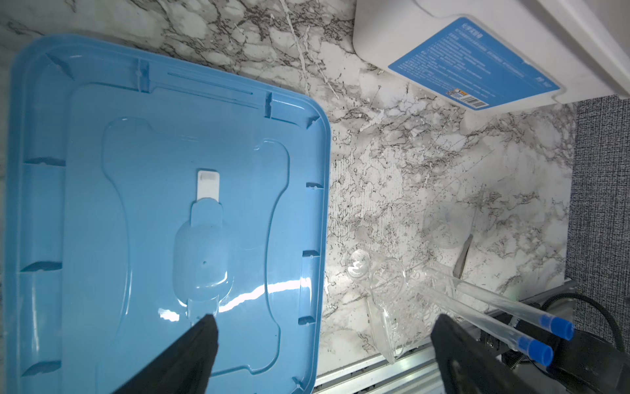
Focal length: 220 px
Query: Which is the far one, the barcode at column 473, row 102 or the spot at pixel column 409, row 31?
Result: Farther: the barcode at column 473, row 102
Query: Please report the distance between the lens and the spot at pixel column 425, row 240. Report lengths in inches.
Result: It's about 13.6 inches away.
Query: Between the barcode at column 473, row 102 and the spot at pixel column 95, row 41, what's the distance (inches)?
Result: About 16.7 inches.
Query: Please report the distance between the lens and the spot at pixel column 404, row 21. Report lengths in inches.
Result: Close to 7.9 inches.
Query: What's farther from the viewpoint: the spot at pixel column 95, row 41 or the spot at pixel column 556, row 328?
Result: The farther one is the spot at pixel column 556, row 328.
